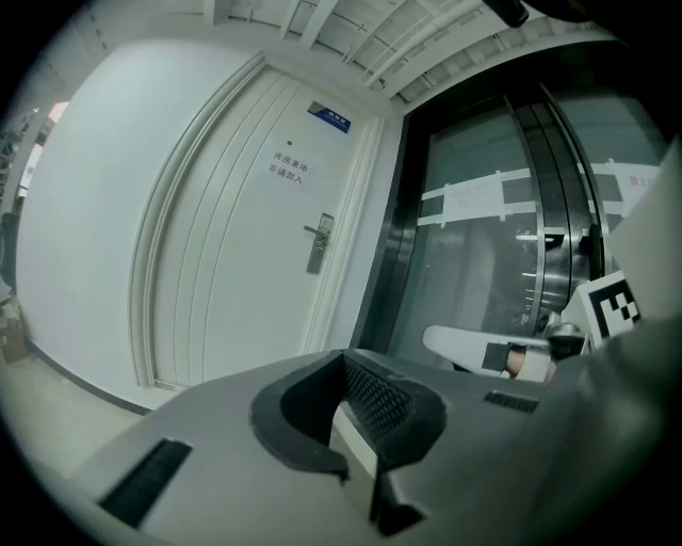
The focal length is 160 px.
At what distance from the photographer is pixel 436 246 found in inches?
31.70

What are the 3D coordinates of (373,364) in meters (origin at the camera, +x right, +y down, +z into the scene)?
(0.017, 0.053, 0.083)

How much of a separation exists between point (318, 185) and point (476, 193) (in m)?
0.854

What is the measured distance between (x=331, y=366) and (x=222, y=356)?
0.942 metres

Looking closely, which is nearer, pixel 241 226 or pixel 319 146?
pixel 241 226

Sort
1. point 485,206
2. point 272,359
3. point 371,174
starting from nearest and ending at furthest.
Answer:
point 485,206, point 272,359, point 371,174

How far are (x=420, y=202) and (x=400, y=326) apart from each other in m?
0.803

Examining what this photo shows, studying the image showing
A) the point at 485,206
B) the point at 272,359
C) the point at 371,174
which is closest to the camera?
the point at 485,206

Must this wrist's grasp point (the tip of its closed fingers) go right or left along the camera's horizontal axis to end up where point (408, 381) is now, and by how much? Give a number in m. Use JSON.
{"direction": "right", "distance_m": 0.022}

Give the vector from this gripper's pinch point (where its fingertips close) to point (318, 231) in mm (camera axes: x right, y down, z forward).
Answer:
(-139, -261, 719)

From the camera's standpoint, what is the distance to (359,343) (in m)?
0.929

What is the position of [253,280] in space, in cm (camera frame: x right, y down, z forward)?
(-44.4, 4.8, 73.4)

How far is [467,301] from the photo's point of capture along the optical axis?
61.2 cm

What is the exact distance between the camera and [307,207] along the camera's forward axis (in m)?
0.827

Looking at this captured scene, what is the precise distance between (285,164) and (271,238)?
411mm

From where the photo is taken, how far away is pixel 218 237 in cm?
64.3

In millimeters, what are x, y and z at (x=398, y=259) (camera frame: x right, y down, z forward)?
(353, -75, 997)

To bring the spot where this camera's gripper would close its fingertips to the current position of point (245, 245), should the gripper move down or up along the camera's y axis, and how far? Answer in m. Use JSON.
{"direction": "up", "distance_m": 0.177}

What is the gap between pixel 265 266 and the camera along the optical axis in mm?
758

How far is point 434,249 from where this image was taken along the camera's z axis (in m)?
0.814

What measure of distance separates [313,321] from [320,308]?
0.083 metres

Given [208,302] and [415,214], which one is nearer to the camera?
[208,302]

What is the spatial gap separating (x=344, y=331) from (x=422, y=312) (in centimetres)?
46.8

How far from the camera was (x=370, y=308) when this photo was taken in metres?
0.940

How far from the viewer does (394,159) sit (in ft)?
3.427

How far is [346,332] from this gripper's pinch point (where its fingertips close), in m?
0.916

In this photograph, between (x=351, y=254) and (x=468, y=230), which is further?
(x=351, y=254)
